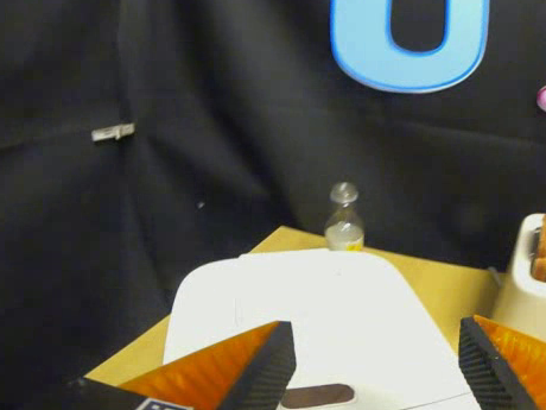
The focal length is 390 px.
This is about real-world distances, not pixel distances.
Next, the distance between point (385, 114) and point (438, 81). 11.9 cm
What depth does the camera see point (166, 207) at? 92.6 cm
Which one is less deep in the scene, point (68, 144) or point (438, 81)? Point (438, 81)
